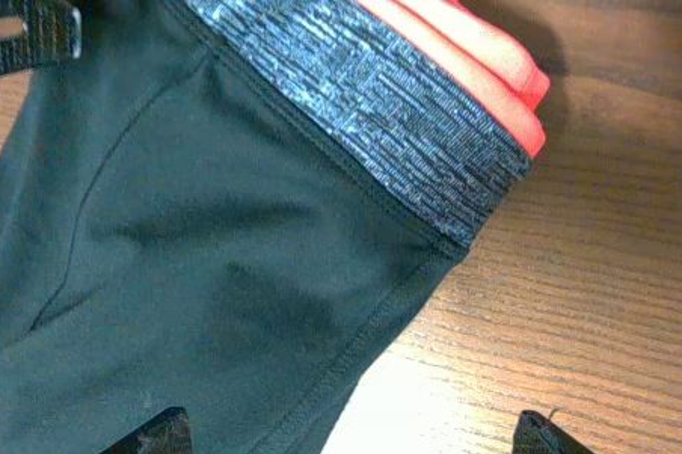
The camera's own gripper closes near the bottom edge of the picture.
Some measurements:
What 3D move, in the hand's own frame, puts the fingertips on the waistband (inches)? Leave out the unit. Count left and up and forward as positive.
[-0.4, +2.2, +3.3]
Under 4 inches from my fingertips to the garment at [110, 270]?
no
